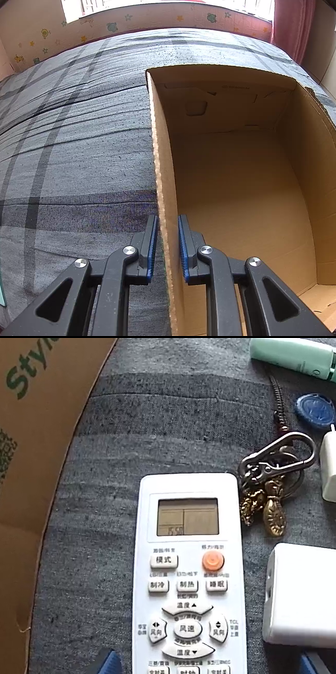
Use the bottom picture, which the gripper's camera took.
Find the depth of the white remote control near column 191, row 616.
10.7 centimetres, roughly.
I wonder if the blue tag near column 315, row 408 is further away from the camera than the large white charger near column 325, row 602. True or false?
true
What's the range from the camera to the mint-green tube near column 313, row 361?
I'd estimate 15.3 centimetres.
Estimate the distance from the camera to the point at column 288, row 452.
Somewhere near 14.3 centimetres.
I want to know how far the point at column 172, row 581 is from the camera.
Around 11.5 centimetres.
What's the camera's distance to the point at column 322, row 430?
Roughly 14.7 centimetres from the viewpoint.
